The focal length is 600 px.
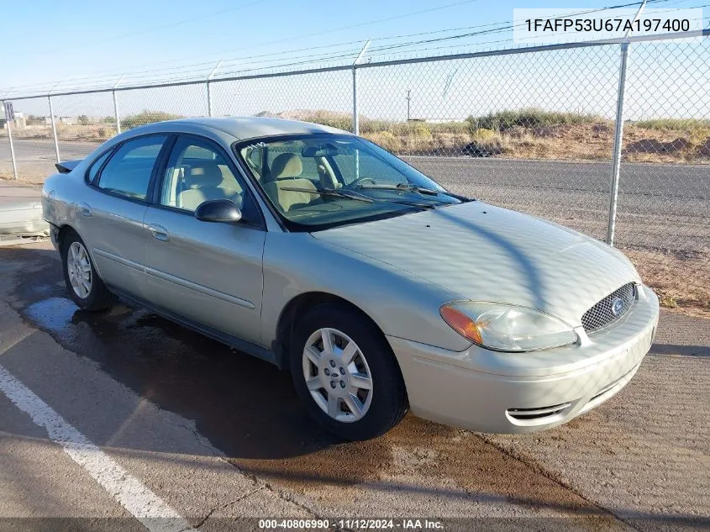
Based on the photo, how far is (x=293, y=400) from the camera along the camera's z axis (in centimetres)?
369

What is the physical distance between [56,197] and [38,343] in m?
1.39

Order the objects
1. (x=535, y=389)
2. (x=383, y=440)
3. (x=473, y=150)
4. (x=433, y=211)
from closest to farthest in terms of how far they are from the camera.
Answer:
(x=535, y=389) → (x=383, y=440) → (x=433, y=211) → (x=473, y=150)

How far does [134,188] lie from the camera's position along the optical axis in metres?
4.49

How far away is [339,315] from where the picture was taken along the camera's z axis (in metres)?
3.04

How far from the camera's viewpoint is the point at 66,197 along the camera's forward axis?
5.16 meters

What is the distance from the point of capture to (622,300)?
3.20 m

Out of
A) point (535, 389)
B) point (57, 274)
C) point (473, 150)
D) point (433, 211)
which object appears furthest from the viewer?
point (473, 150)

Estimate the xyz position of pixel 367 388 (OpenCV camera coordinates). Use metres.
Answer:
(0.06, 0.61, 3.00)

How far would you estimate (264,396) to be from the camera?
12.3 feet

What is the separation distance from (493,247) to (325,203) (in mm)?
1098

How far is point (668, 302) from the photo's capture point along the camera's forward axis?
5.35 m

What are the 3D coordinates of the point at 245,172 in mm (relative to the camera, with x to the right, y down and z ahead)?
(-667, -570, 3691)

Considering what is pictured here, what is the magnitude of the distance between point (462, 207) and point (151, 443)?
2.40m

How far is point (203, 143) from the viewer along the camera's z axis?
159 inches

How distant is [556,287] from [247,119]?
2.59 m

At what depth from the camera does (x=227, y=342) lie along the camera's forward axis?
3.83 metres

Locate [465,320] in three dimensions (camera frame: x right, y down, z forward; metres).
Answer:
(0.49, 0.24, 2.68)

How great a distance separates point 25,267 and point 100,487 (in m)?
4.92

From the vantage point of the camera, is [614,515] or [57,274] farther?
[57,274]

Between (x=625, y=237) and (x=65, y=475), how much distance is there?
7828mm

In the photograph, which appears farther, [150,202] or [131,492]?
[150,202]
